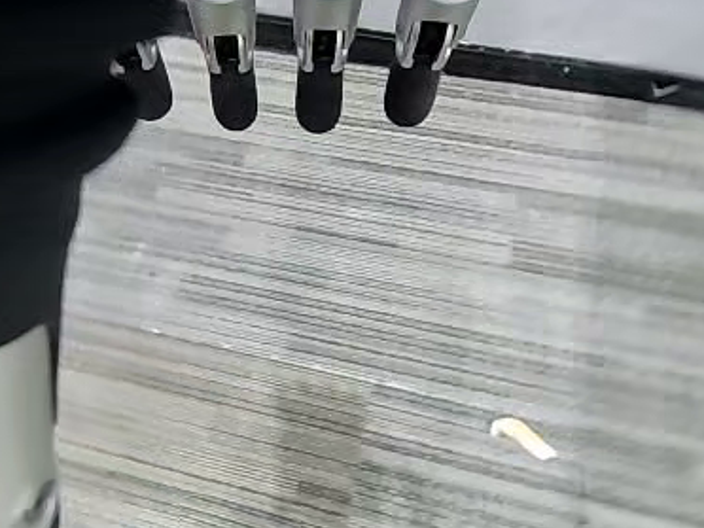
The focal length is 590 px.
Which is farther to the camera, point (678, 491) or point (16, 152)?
point (678, 491)

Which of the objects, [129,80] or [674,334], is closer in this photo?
[129,80]

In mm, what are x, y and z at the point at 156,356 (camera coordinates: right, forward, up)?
(-213, 625, -101)

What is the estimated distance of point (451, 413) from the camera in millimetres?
613

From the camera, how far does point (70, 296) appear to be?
0.65 m

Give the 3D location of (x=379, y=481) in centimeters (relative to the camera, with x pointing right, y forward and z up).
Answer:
(2.4, 59.0, -21.0)

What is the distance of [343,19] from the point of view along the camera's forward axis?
15.3 centimetres

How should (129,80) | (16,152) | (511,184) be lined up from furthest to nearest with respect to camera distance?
(511,184), (129,80), (16,152)

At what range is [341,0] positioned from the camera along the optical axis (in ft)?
0.47

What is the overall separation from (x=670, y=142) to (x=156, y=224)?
583 millimetres

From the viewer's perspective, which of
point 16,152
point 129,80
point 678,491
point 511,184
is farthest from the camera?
point 511,184

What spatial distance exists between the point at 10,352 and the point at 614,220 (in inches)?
27.21

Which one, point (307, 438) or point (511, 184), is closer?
point (307, 438)

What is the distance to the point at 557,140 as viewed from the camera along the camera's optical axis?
709 millimetres

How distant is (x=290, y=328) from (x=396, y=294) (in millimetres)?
119

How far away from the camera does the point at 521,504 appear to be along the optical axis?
1.932ft

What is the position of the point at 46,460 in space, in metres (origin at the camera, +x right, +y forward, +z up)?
(-0.043, 0.079, -0.028)

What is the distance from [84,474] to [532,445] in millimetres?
447

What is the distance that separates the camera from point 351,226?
675 millimetres

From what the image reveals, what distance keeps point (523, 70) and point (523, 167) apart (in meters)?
0.11

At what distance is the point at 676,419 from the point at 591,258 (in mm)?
170

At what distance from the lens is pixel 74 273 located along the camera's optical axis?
2.153 feet

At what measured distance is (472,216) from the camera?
680 millimetres
